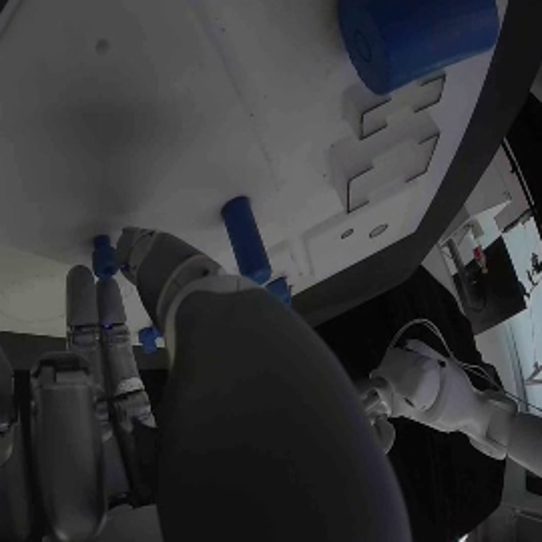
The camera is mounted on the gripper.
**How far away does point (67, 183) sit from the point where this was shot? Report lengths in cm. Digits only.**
7.9

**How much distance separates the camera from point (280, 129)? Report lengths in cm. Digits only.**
13.5

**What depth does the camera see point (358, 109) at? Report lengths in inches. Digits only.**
5.2

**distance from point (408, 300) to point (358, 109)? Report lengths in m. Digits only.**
1.399

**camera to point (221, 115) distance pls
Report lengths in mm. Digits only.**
99

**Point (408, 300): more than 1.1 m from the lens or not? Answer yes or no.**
yes

